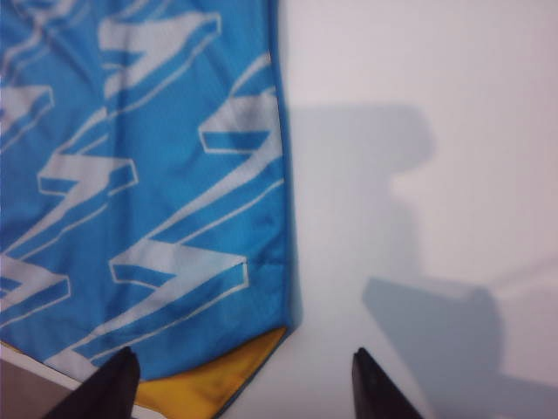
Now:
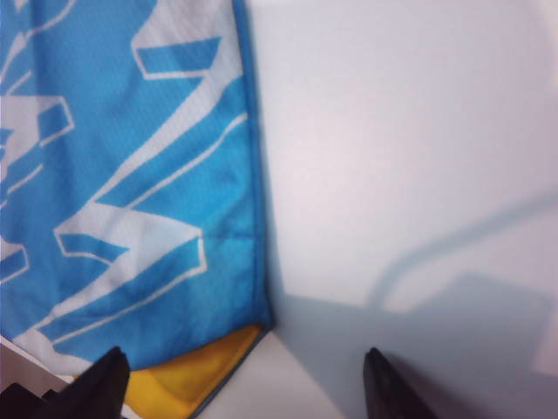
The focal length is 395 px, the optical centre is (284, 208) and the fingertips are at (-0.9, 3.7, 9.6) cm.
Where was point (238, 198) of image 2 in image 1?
[274, 235]
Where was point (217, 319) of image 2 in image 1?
[254, 322]
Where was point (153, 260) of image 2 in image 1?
[200, 283]
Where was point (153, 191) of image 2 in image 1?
[202, 231]
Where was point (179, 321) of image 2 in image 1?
[221, 327]
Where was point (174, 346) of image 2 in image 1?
[217, 347]
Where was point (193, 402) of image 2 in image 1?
[223, 398]
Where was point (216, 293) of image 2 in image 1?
[255, 302]
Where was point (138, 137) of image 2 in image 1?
[194, 191]
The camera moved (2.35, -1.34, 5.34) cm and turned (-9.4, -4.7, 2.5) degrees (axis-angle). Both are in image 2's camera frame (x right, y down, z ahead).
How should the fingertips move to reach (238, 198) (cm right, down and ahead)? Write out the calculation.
In image 1: (274, 235)
Lens distortion: small
Corrected for the turn = (274, 235) rotated by (9.4, 4.7, -2.5) degrees = (306, 170)
Shift in x = 306 - 238 = 68 px
Pixels from centre = 306 - 284 = 22 px
Depth = (focal length * move right - pixels from centre * move ahead) / shift = (395 * 2.35 - 22 * 5.34) / 68 = (928.25 - 117.48) / 68 = 810.77 / 68 = 11.9 cm
Right of the camera = (x - centre x) * depth / focal length = (238 - 284) * 11.9 / 395 = -1.4 cm
Down from the camera = (y - centre y) * depth / focal length = (198 - 208) * 11.9 / 395 = -0.3 cm
Offset = (right, down, depth) - fingertips = (-1.4, -0.3, 11.9) - (-0.9, 3.7, 9.6) = (-0.5, -4.0, 2.3) cm
Between the fingers? no
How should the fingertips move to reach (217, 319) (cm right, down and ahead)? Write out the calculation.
In image 1: (254, 322)
Lens distortion: small
Corrected for the turn = (254, 322) rotated by (9.4, 4.7, -2.5) degrees = (290, 255)
Shift in x = 290 - 217 = 73 px
Pixels from centre = 290 - 284 = 6 px
Depth = (focal length * move right - pixels from centre * move ahead) / shift = (395 * 2.35 - 6 * 5.34) / 73 = (928.25 - 32.04) / 73 = 896.21 / 73 = 12.3 cm
Right of the camera = (x - centre x) * depth / focal length = (217 - 284) * 12.3 / 395 = -2.1 cm
Down from the camera = (y - centre y) * depth / focal length = (319 - 208) * 12.3 / 395 = 3.5 cm
Offset = (right, down, depth) - fingertips = (-2.1, 3.5, 12.3) - (-0.9, 3.7, 9.6) = (-1.2, -0.2, 2.7) cm
Between the fingers? no
